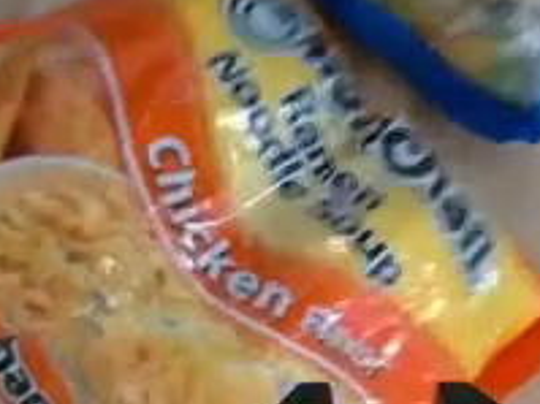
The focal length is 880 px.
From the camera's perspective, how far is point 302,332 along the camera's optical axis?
0.558ft

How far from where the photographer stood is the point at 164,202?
0.169 meters

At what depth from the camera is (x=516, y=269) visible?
0.190 metres

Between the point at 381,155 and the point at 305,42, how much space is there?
0.029 meters

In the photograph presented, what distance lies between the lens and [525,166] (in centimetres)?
22.6

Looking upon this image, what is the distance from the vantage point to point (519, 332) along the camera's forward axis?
18.9cm

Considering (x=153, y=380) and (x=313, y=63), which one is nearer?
(x=153, y=380)

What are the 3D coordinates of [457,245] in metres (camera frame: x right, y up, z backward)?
(0.039, -0.009, -0.185)

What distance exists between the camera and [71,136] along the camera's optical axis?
0.169 meters

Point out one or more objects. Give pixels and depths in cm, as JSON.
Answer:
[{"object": "orange chicken packet", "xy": [194, 286], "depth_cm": 16.6}]

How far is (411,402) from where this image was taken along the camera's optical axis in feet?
0.577

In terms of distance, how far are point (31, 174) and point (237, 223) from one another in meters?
0.039

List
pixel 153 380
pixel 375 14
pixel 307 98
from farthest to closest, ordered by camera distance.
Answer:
pixel 375 14 → pixel 307 98 → pixel 153 380

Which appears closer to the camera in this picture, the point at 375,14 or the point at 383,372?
the point at 383,372

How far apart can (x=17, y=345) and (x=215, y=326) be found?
0.125 ft

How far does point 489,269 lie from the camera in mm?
187

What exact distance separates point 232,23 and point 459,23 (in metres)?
0.053

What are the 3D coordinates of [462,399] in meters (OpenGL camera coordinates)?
(0.022, -0.022, -0.097)
